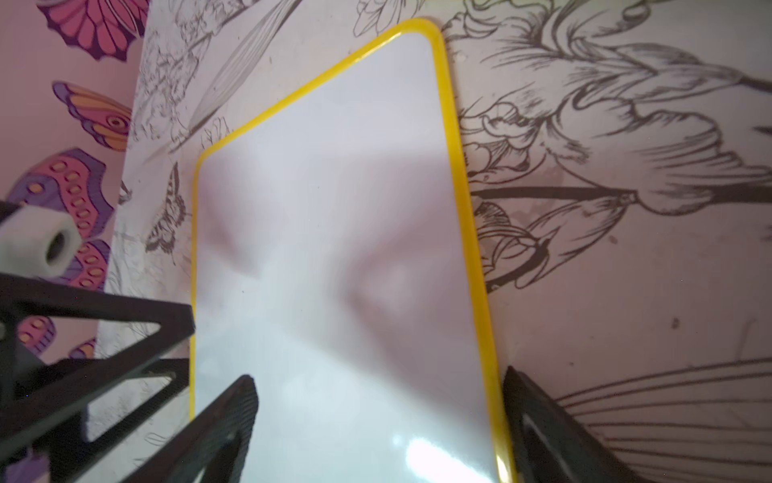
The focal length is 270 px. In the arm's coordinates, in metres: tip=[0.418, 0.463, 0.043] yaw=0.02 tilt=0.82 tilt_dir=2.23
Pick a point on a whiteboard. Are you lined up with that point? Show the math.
Whiteboard: pixel (341, 306)
Spot straight below the gripper: (411, 373)
Offset right in the image ≈ -0.038 m
Offset up in the image ≈ 0.025 m
Image right, in the arm's axes = (cos(yaw), sin(yaw)) = (cos(0.02), sin(0.02)) = (1.000, 0.020)
Image up, in the arm's axes = (-sin(yaw), cos(yaw)) = (-0.020, 1.000)
Move = offset right × image right + offset up × image up = -0.038 × (1.000, 0.020) + 0.025 × (-0.020, 1.000) = (-0.038, 0.024) m
New position = tip + move = (0.418, 0.463) + (-0.038, 0.024) = (0.380, 0.487) m
Length of the move = √((-0.038)² + 0.024²) = 0.045 m
Lined up (within 0.02 m)? 0.045 ≥ 0.02, so no
